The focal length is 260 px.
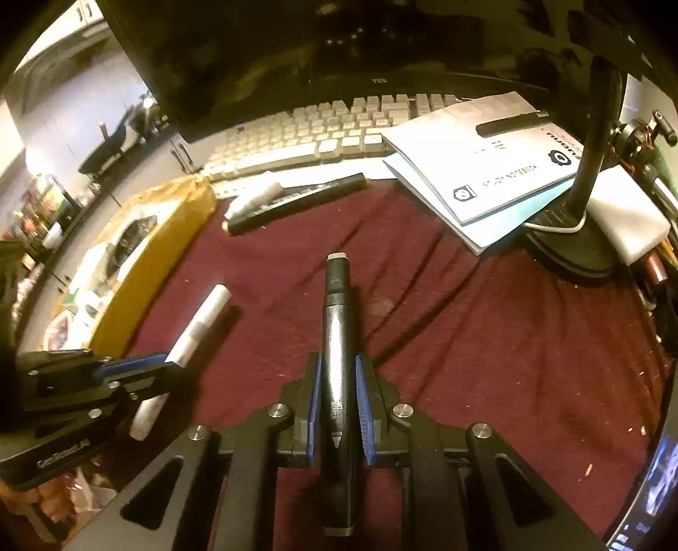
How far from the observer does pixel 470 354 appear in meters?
0.123

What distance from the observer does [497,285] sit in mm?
140

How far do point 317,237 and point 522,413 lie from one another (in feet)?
0.609

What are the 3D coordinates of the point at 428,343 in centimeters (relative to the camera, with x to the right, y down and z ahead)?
(5.1, 2.8, 13.4)

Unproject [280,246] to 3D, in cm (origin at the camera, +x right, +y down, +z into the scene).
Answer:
(-4.4, -3.8, 20.9)

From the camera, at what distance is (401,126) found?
0.210 m

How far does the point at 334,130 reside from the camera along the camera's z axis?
0.257m

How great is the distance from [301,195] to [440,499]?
0.236 m

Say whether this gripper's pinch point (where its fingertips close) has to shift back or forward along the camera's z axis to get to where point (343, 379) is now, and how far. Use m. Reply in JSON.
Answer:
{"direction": "back", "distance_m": 0.018}

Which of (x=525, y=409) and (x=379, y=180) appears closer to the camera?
(x=525, y=409)

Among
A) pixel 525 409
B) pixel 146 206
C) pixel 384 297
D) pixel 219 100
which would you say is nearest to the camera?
pixel 525 409

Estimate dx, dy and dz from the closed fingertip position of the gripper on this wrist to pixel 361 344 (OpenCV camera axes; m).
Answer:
(0.014, -0.007, 0.015)

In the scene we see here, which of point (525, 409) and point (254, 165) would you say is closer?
point (525, 409)

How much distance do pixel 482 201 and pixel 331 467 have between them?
183mm

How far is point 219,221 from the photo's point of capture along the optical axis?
0.261 m

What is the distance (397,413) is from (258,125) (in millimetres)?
399

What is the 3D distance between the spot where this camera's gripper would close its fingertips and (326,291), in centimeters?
3.9

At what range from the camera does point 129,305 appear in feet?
0.618

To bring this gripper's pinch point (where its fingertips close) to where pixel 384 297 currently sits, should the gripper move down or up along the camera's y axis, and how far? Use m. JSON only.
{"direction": "up", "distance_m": 0.034}

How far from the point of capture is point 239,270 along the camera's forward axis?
0.677 feet

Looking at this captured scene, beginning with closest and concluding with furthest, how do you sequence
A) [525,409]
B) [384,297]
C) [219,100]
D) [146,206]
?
[525,409] < [384,297] < [219,100] < [146,206]

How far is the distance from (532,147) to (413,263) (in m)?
0.169

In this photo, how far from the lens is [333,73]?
246 millimetres

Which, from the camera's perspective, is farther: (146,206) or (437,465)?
(146,206)

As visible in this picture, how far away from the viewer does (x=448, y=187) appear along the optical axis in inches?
6.55

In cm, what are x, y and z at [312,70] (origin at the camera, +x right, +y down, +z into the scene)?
(-2.9, -29.0, 24.5)

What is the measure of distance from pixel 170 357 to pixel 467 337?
181 mm
